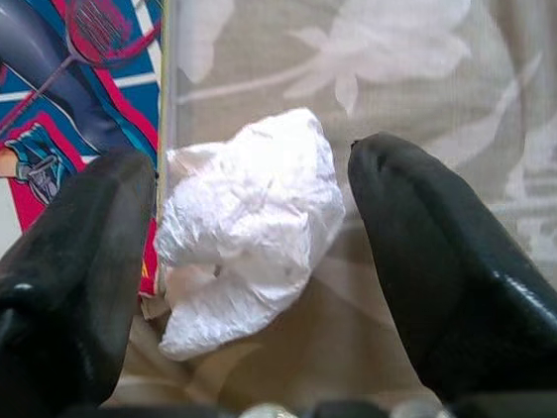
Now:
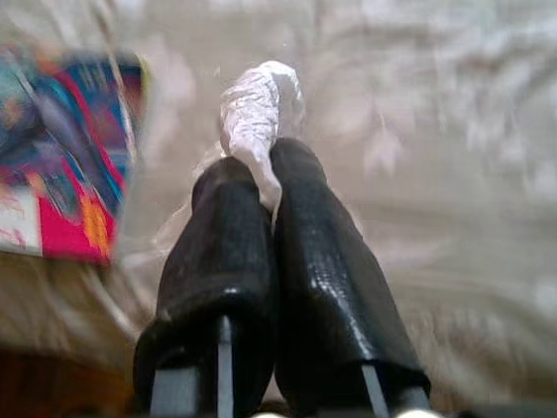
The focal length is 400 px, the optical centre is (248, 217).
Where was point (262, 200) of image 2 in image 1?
moved
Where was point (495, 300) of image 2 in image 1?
out of view
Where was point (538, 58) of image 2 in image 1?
out of view
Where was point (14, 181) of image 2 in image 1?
out of view
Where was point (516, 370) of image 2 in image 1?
out of view
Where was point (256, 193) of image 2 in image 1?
moved
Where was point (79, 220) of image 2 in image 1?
hidden
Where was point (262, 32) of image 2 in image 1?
out of view
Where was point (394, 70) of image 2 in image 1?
out of view
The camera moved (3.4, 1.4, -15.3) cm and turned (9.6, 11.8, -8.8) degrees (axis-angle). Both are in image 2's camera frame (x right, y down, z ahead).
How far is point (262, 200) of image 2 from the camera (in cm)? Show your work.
In image 1: it moved, so can't triangulate
Estimated depth ≈ 7.3 cm
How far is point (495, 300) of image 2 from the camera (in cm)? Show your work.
In image 1: out of view, so can't triangulate
Estimated depth ≈ 26.6 cm
